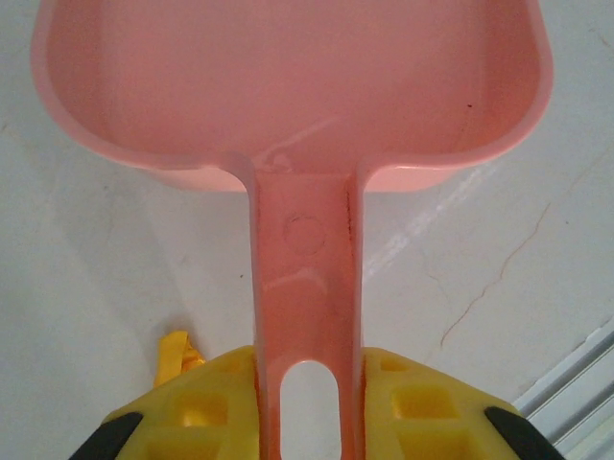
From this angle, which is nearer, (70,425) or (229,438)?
(229,438)

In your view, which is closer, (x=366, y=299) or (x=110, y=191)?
(x=110, y=191)

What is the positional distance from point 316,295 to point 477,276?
15.3cm

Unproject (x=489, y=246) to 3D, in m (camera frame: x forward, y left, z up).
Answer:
(0.200, -0.097, -0.009)

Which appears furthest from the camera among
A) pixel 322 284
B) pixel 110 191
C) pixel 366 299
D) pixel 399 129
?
pixel 366 299

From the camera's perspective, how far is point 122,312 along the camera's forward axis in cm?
17.7

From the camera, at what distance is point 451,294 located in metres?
0.202

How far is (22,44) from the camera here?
0.497 feet

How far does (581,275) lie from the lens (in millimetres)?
213

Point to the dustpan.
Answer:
[288,86]

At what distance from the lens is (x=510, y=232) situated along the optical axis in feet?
0.657

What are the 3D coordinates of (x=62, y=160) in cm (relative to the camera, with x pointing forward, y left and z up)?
(16.1, 10.6, 3.0)

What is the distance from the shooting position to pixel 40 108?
157 mm

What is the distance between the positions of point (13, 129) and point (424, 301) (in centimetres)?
20.7

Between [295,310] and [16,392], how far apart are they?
6.98 inches

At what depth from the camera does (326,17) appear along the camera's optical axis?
0.132m

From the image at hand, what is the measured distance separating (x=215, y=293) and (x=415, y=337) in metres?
0.109

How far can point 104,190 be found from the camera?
0.545ft
